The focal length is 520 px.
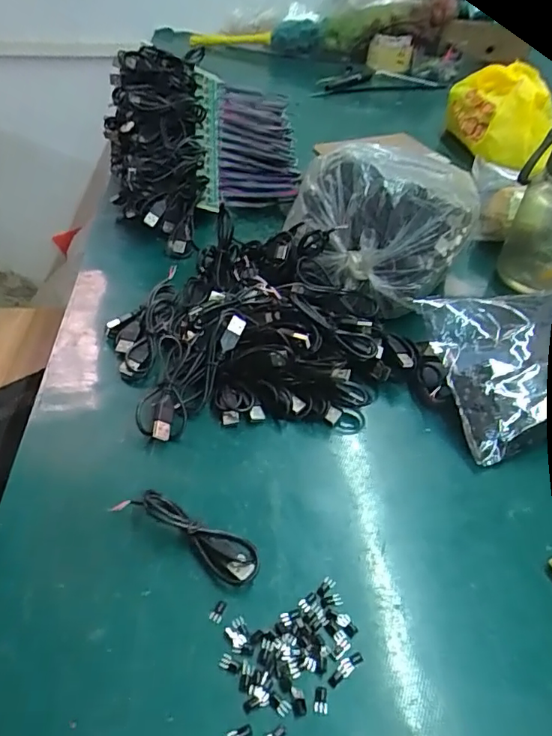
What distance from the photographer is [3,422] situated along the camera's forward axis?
56.7cm

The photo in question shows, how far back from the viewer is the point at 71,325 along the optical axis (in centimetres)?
45.7

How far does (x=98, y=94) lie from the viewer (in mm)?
956

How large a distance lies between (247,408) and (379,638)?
181 millimetres

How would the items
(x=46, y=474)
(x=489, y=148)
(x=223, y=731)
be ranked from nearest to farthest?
(x=223, y=731), (x=46, y=474), (x=489, y=148)

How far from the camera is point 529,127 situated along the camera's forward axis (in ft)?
2.30

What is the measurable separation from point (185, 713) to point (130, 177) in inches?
19.11

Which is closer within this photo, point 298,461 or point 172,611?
point 172,611

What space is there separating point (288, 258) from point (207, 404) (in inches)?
6.22

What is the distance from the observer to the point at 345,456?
1.280 feet

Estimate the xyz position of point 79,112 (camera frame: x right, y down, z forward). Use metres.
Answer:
(-0.392, -0.511, 1.047)

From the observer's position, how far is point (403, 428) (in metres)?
0.42

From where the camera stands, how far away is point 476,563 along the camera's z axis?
335 millimetres

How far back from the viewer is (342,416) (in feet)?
1.36

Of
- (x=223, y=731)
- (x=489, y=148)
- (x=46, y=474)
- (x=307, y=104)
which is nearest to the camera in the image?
(x=223, y=731)

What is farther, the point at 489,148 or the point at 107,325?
the point at 489,148

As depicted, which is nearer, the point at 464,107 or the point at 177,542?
the point at 177,542

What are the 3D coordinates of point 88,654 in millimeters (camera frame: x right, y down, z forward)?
(-100, 153, 279)

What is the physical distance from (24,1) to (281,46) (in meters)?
0.45

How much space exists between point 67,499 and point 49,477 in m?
0.02

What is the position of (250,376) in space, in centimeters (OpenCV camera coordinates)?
(-2.0, 0.7, 41.5)

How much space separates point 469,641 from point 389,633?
0.05 metres

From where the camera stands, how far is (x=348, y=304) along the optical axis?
48.1cm
